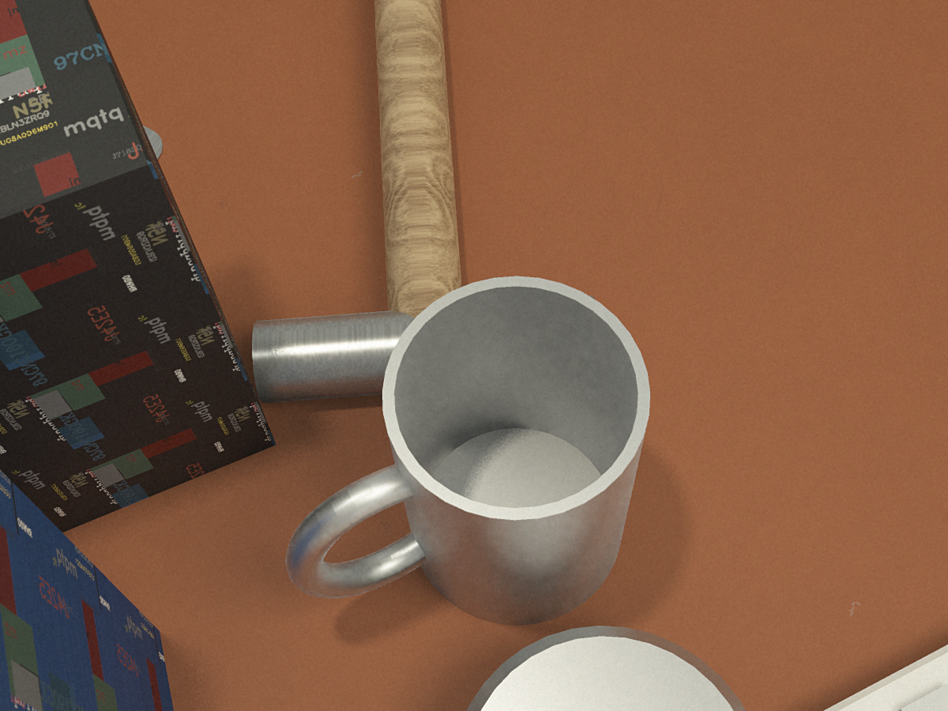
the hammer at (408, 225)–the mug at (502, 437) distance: 7.7 cm
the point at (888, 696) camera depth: 36.6 cm
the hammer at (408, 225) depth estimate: 42.8 cm
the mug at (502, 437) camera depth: 41.6 cm
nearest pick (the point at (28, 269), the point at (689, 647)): the point at (28, 269)
